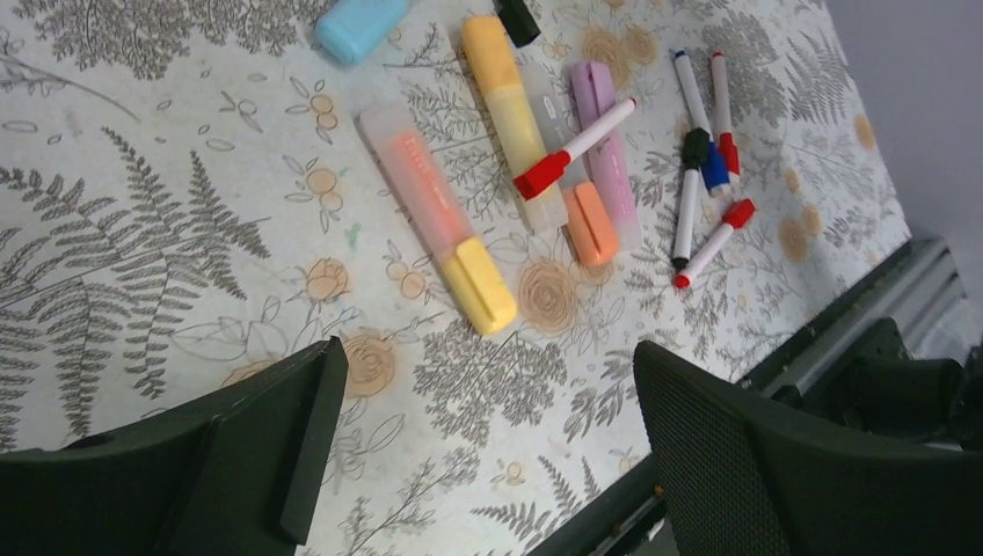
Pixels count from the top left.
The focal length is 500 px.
<question>Would choosing the pink highlighter at [595, 97] be an error if the request was for whichever of the pink highlighter at [595, 97] and the orange highlighter at [417, 182] is further right in the image?</question>
<answer>No.</answer>
<question>Which appears later when sweeping across the photo from right to left, the pink highlighter at [595, 97] or the orange highlighter at [417, 182]?</question>
<answer>The orange highlighter.</answer>
